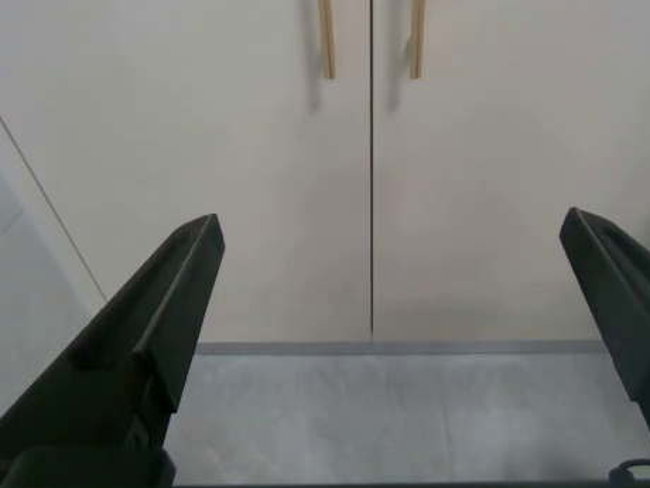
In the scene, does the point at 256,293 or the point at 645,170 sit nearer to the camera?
the point at 645,170

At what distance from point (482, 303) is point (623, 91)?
332 mm

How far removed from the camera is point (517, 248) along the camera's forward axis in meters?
0.572

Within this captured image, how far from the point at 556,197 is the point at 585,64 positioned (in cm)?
15.5

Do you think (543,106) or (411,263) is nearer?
(543,106)

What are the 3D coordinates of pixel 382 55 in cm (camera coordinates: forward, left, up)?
(42.9, -5.4, 17.6)

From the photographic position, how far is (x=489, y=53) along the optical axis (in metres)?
0.418

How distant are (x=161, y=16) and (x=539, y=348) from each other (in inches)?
28.14

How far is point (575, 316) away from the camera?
0.650 metres

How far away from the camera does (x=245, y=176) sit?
20.96 inches

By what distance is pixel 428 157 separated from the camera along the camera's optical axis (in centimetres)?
49.8

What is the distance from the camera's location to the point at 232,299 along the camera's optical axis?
2.251ft

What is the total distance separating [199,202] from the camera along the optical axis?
56.5cm

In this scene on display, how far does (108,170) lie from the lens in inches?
21.36

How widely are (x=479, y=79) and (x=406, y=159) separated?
11.1 cm

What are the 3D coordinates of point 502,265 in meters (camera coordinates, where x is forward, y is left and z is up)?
(0.596, -0.236, -0.028)

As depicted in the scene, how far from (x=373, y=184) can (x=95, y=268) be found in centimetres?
40.4

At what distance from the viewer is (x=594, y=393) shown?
28.00 inches

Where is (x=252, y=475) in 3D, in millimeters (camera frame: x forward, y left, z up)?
(679, 105, -338)

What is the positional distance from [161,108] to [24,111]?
0.476 ft
